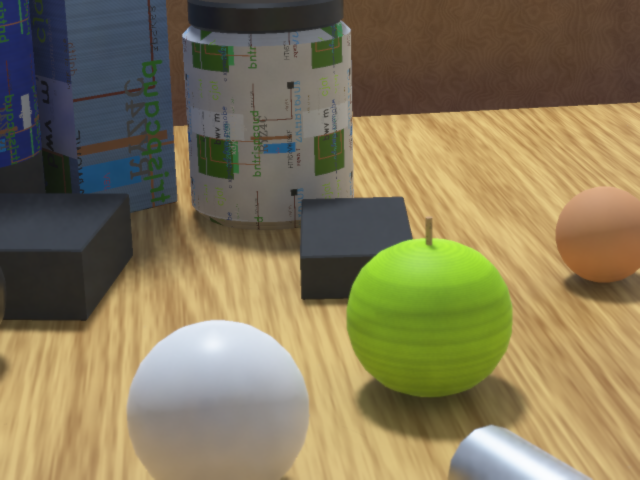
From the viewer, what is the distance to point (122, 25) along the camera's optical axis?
720mm

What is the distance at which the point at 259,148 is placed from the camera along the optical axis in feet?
2.28

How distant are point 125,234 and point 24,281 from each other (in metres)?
0.08

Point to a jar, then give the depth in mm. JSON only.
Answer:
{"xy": [267, 109], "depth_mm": 688}

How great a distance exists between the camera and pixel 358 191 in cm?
77.9

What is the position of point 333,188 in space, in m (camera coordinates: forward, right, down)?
(0.716, 0.007, -0.026)

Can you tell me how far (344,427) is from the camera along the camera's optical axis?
486 millimetres

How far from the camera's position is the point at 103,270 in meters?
0.62

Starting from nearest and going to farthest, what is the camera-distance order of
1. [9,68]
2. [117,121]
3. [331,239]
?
[331,239], [9,68], [117,121]

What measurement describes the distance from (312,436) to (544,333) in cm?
13.1

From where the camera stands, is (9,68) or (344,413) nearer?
(344,413)

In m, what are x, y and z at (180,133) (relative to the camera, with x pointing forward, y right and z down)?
(0.927, -0.093, -0.071)

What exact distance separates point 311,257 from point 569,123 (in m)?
0.37

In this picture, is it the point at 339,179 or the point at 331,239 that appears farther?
the point at 339,179

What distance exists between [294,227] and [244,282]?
0.09m

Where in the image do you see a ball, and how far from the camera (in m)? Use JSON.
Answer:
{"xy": [600, 234], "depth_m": 0.599}

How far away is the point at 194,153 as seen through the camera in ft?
2.36

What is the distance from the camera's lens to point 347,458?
463 millimetres

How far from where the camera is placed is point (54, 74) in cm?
72.0
